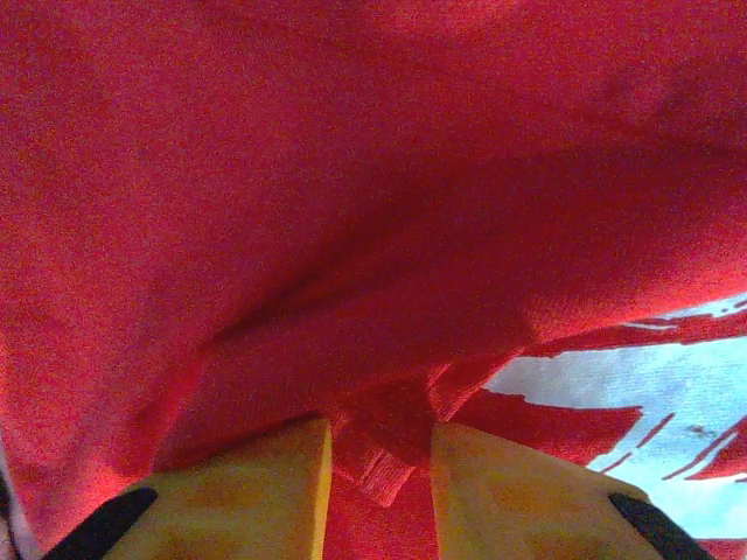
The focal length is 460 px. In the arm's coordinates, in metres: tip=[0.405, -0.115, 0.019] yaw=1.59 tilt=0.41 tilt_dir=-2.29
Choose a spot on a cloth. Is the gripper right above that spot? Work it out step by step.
Cloth: pixel (278, 209)
Going straight down, the gripper lands at: (379, 446)
Offset right in the picture ≈ -0.018 m
Offset up in the picture ≈ 0.047 m
Picture right, in the arm's axes = (cos(yaw), sin(yaw)) = (cos(1.59), sin(1.59)) = (-0.019, 1.000)
Picture up, in the arm's axes = (-sin(yaw), cos(yaw)) = (-1.000, -0.019)
Move = offset right × picture right + offset up × picture up = -0.018 × (-0.019, 1.000) + 0.047 × (-1.000, -0.019) = (-0.047, -0.019) m
Target = tip + move = (0.405, -0.115) + (-0.047, -0.019) = (0.358, -0.134) m
Distance to move = √((-0.047)² + (-0.019)²) = 0.051 m
Lined up (within 0.02 m)? 0.051 ≥ 0.02, so no
